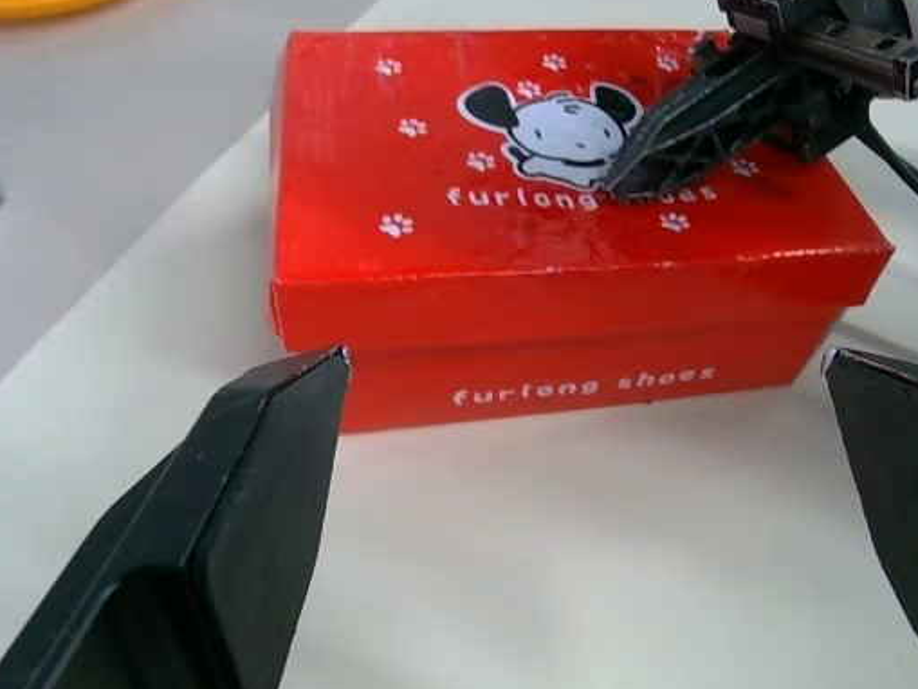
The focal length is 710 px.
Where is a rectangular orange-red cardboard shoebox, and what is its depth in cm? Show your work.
Location: (453, 244)
Endpoints: (274, 232), (875, 227)
Span in the image = sqrt((875 - 274)**2 + (232 - 227)**2) = 601 px
Physical span ~ 19.1 cm
Distance = focal length * physical span / span in the image = 710 * 19.1 / 601 = 22.6 cm
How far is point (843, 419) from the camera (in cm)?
10.1
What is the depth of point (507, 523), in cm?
24.5
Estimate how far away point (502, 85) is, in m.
0.27
